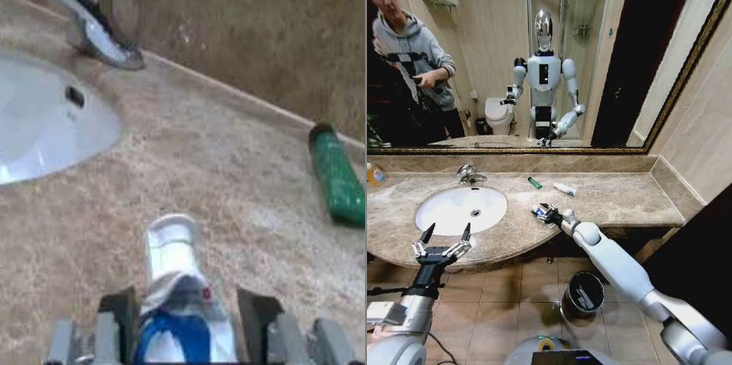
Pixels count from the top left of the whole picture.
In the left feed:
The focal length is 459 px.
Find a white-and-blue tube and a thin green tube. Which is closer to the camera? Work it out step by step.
White-and-blue tube: at (175, 302), depth ≈ 19.5 cm
Thin green tube: at (340, 179), depth ≈ 33.5 cm
Compare the depths: 19.5 < 33.5
Closer to the camera: white-and-blue tube
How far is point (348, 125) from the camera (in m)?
0.451
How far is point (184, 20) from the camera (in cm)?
58.6
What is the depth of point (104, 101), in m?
0.529
